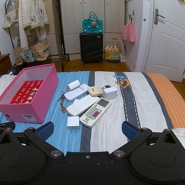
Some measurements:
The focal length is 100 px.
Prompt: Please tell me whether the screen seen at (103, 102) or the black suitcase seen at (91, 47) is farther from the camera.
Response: the black suitcase

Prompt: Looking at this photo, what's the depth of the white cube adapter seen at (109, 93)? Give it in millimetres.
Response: about 441mm

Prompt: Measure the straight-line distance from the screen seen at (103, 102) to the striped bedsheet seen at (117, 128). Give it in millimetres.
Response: about 126mm

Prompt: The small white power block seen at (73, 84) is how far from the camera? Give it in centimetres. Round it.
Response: about 50cm

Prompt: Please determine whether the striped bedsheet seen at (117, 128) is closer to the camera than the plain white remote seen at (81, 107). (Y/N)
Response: Y

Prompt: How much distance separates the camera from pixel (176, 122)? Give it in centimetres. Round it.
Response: about 35cm

